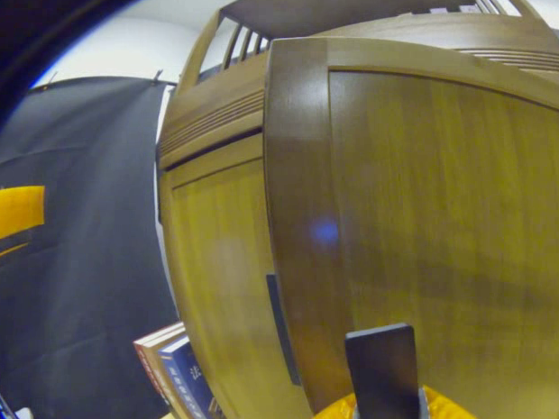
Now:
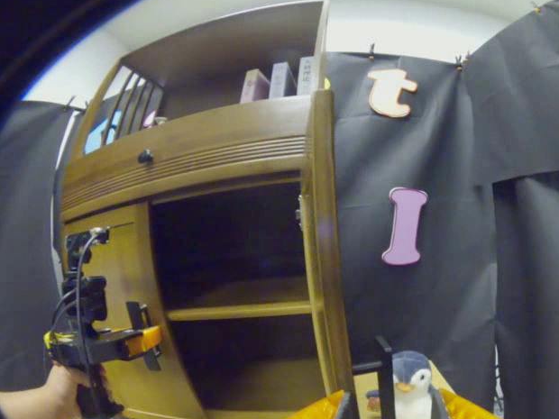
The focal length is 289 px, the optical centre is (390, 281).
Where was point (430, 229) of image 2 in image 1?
out of view
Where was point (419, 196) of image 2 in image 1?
out of view
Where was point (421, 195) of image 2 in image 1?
out of view
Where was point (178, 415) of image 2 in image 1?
out of view
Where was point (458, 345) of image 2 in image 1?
out of view
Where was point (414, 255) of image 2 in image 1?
out of view
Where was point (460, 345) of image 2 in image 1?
out of view
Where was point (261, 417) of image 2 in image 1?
out of view
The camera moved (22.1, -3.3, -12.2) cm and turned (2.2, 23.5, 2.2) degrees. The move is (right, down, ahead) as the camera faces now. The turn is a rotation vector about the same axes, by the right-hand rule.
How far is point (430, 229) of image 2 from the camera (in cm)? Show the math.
Match in image 1: out of view, so can't triangulate
Depth by eye ≈ 105.5 cm
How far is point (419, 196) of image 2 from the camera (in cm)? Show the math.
Match in image 1: out of view, so can't triangulate
Depth by eye ≈ 101.3 cm
